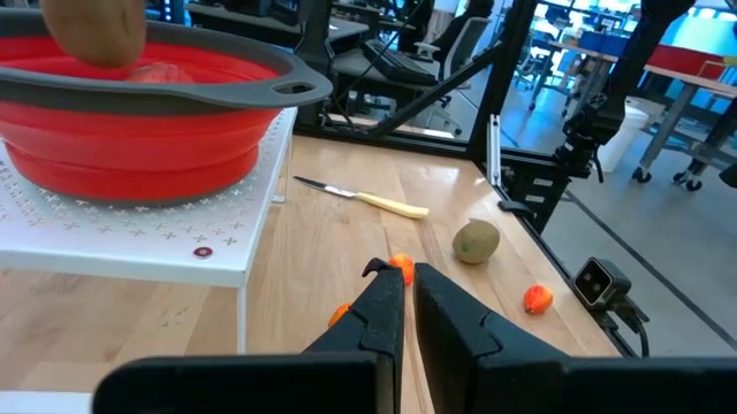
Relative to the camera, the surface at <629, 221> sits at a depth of three hundred eight centimetres.
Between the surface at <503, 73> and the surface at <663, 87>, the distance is four hundred twenty-seven centimetres.
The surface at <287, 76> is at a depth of twenty-one centimetres.
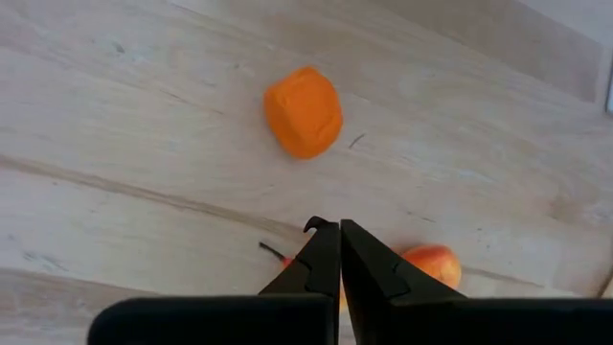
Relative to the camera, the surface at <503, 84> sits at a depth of twenty-one centimetres.
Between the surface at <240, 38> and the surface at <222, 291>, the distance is fourteen centimetres.
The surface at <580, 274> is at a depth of twenty-three centimetres.
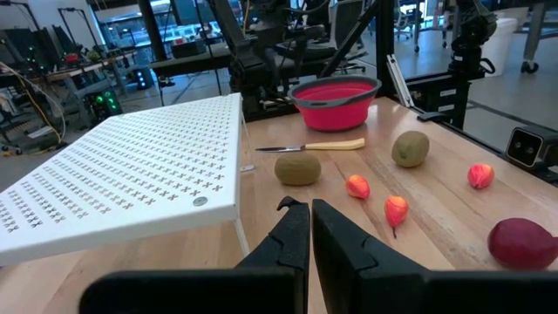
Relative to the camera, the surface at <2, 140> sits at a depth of three hundred seventy-three centimetres.
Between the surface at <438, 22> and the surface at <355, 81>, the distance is four hundred eighty-three centimetres.
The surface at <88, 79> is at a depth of four hundred forty-eight centimetres.
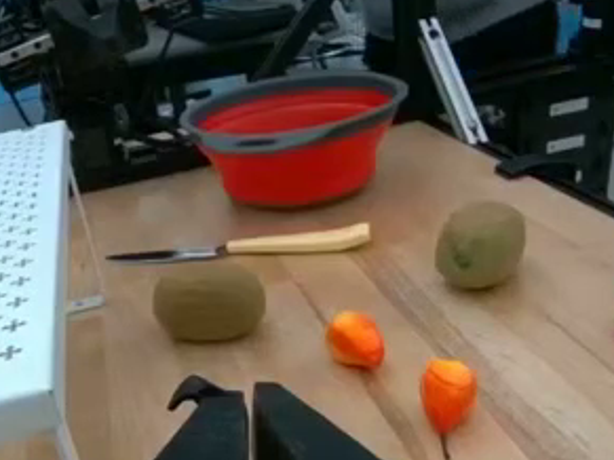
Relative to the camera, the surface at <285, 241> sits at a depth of fifty-four centimetres.
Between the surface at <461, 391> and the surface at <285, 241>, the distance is twenty-three centimetres.
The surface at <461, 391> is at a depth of thirty-four centimetres.
